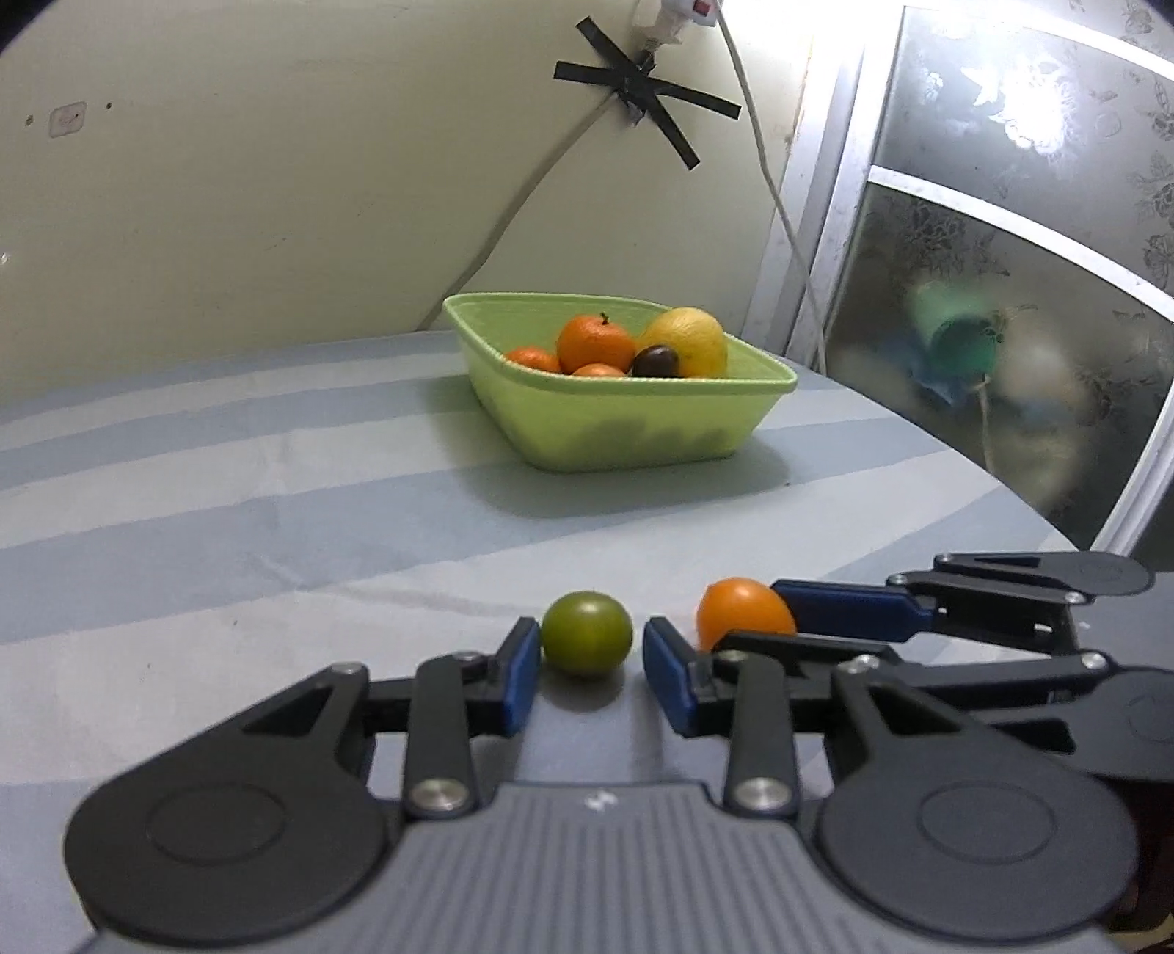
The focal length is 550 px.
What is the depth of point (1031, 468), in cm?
46.5
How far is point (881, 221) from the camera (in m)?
0.528
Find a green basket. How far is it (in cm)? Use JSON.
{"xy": [624, 434], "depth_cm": 24.7}
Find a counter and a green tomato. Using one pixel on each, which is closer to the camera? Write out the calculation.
Counter: pixel (220, 470), depth ~ 20.9 cm
Green tomato: pixel (587, 643), depth ~ 15.0 cm
Compare the depths: 15.0 < 20.9
Closer to the camera: green tomato
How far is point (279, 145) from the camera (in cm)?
28.6
